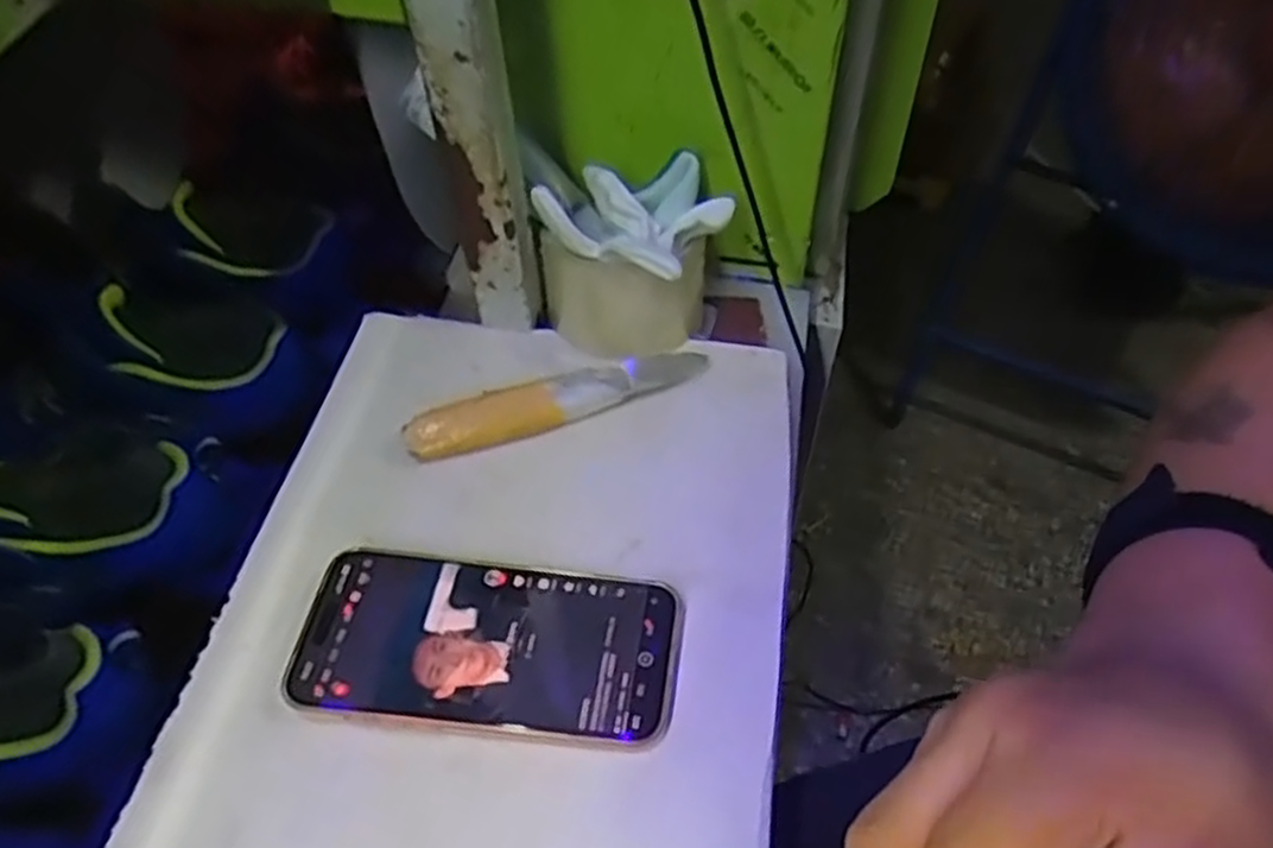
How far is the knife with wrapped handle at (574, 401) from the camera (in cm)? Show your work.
Edge pixels: (404, 441), (707, 364)
Actual size across the line of sight ≈ 17.4 cm
Size in the image = √((707 - 404)² + (441 - 364)²) = 313 px
Focal length ≈ 870 px
Distance = focal length × actual size / size in the image = 870 × 17.4 / 313 = 48.4 cm
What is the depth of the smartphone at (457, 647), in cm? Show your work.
Edge pixels: (304, 621), (675, 667)
Actual size across the line of sight ≈ 17.1 cm
Size in the image = √((675 - 304)² + (667 - 621)²) = 374 px
Distance = focal length × actual size / size in the image = 870 × 17.1 / 374 = 39.8 cm
